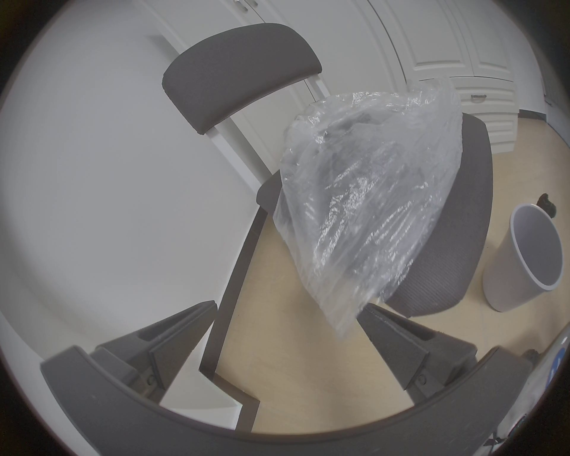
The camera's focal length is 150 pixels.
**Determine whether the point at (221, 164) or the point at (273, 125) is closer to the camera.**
the point at (273, 125)

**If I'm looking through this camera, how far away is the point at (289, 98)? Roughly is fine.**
54 cm

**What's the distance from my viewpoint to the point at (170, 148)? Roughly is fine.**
57 cm

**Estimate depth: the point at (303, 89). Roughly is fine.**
50 cm

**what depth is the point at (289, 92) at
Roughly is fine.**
52 cm

